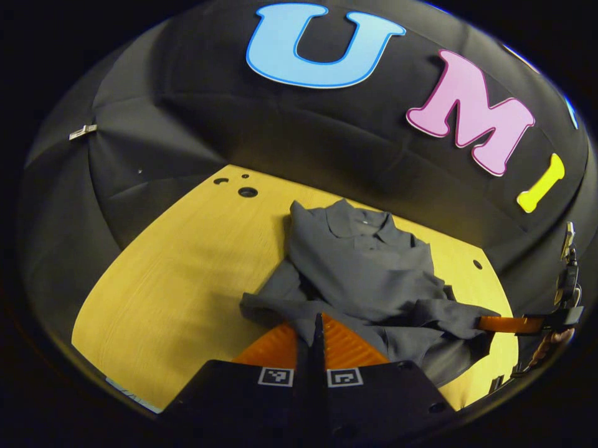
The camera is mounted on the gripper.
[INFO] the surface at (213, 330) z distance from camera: 23.6 centimeters
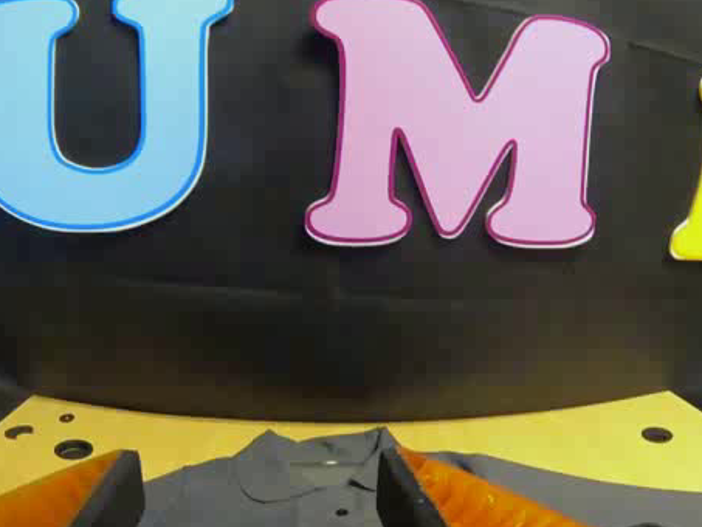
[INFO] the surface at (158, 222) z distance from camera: 51.8 centimeters
